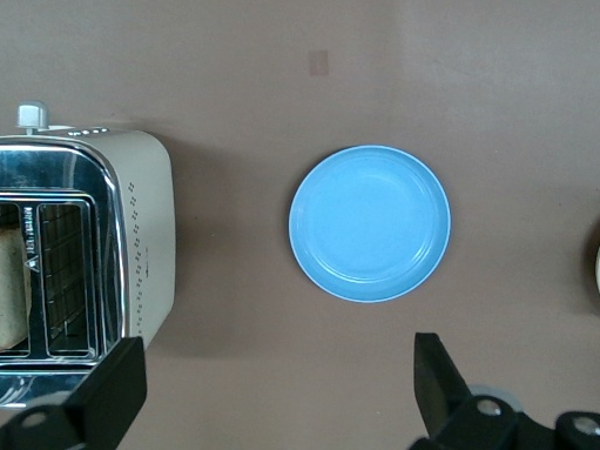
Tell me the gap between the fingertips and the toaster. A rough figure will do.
approx 28 centimeters
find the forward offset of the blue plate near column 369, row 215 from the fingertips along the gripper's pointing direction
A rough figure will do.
Something like 41 centimeters.
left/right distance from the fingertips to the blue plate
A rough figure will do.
8 centimeters to the right to line up with the blue plate.
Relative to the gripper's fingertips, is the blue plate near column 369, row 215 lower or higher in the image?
In the image, the blue plate near column 369, row 215 appears higher than the gripper's fingertips.
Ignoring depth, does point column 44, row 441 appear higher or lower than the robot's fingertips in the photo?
In the photo, point column 44, row 441 appears lower than the robot's fingertips.
